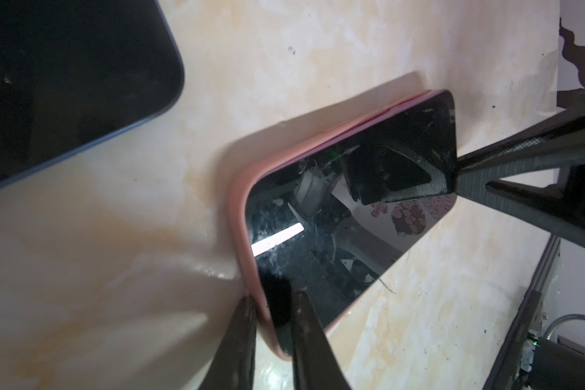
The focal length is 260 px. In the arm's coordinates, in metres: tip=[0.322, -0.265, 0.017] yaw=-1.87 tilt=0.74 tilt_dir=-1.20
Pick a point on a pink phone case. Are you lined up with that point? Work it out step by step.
Pink phone case: at (247, 177)
Spot straight below the gripper: (269, 312)
Gap right in the picture ≈ -0.008 m
Gap up in the picture ≈ 0.047 m
Picture right, in the arm's axes = (cos(yaw), sin(yaw)) = (cos(-1.87), sin(-1.87)) = (-0.295, -0.956)
Picture up, in the arm's axes = (-sin(yaw), cos(yaw)) = (0.956, -0.295)
Move = gap right × picture right + gap up × picture up = -0.008 × (-0.295, -0.956) + 0.047 × (0.956, -0.295) = (0.047, -0.006) m
New position = tip + move = (0.322, -0.265) + (0.047, -0.006) = (0.369, -0.271) m
Distance to move = √(0.047² + (-0.006)²) = 0.047 m
Lined up (within 0.02 m)? 0.047 ≥ 0.02, so no
